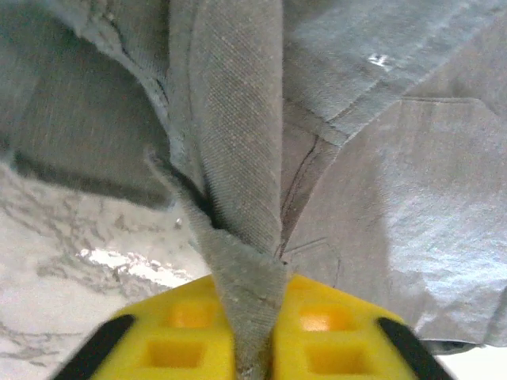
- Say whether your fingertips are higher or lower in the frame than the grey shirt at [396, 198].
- lower
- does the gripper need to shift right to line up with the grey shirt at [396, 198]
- yes
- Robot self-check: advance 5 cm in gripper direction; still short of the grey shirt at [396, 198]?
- yes
